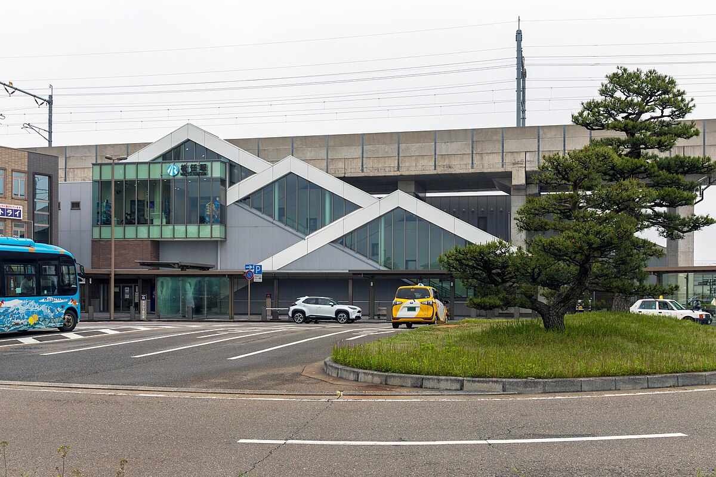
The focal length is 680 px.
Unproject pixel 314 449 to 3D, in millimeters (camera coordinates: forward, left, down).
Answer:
(6828, 440, 2121)

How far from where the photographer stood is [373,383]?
11.8m

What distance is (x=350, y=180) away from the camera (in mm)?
56250

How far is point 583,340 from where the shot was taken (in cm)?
1437

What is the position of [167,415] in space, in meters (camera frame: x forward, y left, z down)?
(8.76, 2.44, 2.28)

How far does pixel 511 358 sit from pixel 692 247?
134 ft

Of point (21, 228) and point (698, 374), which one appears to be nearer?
point (698, 374)

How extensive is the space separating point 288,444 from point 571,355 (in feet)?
24.7

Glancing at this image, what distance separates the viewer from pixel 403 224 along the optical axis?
147 ft

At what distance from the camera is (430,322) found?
28281mm

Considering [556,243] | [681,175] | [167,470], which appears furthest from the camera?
[681,175]

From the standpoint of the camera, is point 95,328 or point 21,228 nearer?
point 95,328

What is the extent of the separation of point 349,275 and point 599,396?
3420 centimetres

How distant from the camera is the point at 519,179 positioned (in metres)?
50.2

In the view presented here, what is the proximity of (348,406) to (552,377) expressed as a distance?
3.66 m

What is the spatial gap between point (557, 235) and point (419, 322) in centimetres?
1349

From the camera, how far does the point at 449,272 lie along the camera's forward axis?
16.4m

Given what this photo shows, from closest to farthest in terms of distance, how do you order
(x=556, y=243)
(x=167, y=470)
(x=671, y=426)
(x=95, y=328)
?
(x=167, y=470) → (x=671, y=426) → (x=556, y=243) → (x=95, y=328)

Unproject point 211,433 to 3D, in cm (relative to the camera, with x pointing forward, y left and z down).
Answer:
(765, 165, 219)

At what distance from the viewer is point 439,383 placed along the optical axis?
11133 millimetres

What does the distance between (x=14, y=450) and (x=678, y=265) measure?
48.7m

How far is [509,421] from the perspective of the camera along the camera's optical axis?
828 cm
